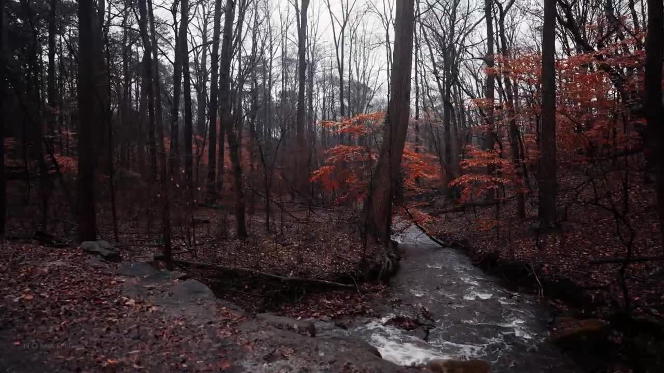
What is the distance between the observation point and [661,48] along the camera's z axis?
5.63m

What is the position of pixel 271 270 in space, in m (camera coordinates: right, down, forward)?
(-1.36, 1.88, 8.44)

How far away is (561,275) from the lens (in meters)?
8.43

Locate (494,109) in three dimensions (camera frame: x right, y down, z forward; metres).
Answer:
(5.89, -2.79, 13.58)

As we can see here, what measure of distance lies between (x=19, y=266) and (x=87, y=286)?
151 centimetres

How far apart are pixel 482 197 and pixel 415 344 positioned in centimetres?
1473

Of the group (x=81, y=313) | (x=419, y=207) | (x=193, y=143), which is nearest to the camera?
(x=81, y=313)

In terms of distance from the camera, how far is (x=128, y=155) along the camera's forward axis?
2259 cm

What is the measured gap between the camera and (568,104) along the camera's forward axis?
12.5 metres

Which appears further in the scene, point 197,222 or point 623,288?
point 197,222

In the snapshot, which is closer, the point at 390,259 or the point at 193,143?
the point at 390,259

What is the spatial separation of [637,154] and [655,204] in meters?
5.39

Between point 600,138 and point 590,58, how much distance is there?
8.23 ft

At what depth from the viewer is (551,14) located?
1086cm

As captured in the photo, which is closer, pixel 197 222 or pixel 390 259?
pixel 390 259

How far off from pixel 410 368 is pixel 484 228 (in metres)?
9.47

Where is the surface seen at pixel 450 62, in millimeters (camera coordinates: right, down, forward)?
(6632, -6982, 21078)

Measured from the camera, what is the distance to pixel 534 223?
12516 millimetres

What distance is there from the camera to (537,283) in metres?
8.77

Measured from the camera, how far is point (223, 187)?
19219mm

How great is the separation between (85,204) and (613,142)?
13.7m

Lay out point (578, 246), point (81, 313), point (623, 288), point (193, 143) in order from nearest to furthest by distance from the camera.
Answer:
point (81, 313) < point (623, 288) < point (578, 246) < point (193, 143)

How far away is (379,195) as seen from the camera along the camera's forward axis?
12070mm
